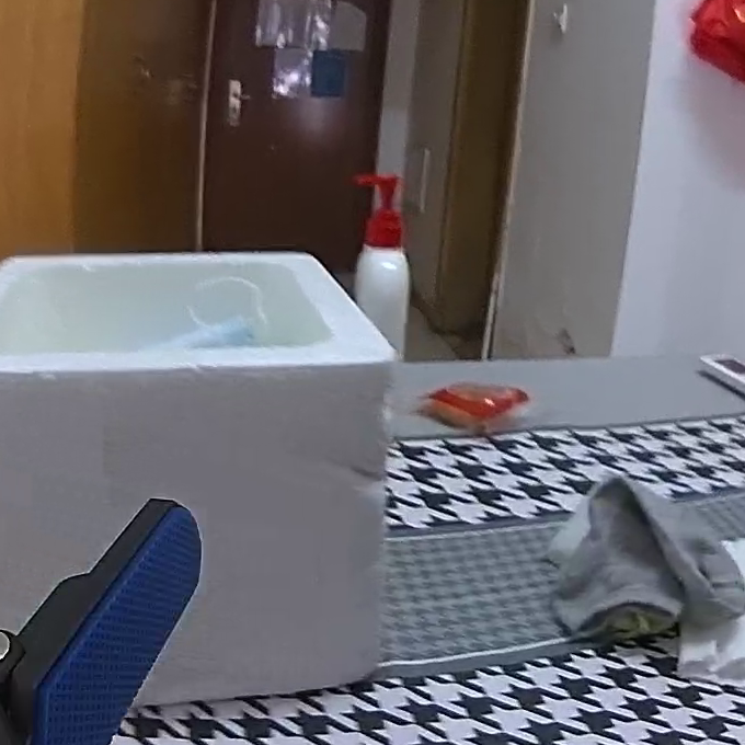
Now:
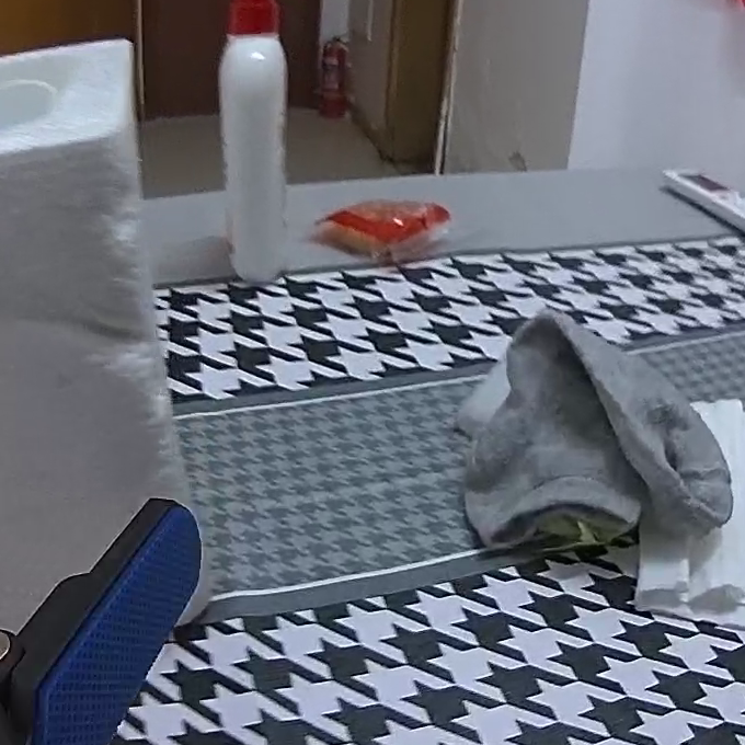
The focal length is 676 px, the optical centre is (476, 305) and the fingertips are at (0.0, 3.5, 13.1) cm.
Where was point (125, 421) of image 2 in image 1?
[363, 532]
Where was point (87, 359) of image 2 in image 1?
[352, 491]
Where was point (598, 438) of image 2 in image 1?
[652, 560]
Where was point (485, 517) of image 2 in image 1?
[572, 615]
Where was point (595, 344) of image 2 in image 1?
[650, 497]
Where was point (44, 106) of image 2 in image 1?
[251, 303]
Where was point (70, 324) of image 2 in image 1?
[345, 469]
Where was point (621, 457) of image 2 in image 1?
[669, 571]
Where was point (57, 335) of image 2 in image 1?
[337, 474]
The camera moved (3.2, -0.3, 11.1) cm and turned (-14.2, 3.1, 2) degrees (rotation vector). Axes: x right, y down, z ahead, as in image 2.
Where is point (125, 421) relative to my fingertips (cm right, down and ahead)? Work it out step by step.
Match in image 1: (363, 532)
Lens distortion: too large to triangulate
Depth by eye ≈ 14.7 cm
Right of the camera ≈ -8.6 cm
Down from the camera ≈ 2.8 cm
From the fingertips = (right, down, depth) − fingertips = (-8.6, 2.8, 14.7) − (0.0, 3.5, 13.1) = (-8.6, -0.7, 1.6) cm
Would closing now pinch that exact spot? no
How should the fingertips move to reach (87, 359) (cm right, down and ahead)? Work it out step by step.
Match in image 1: (352, 491)
Lens distortion: too large to triangulate
Depth by eye ≈ 13.5 cm
Right of the camera ≈ -8.9 cm
Down from the camera ≈ 1.2 cm
From the fingertips = (right, down, depth) − fingertips = (-8.9, 1.2, 13.5) − (0.0, 3.5, 13.1) = (-8.9, -2.3, 0.4) cm
Would closing now pinch that exact spot? no
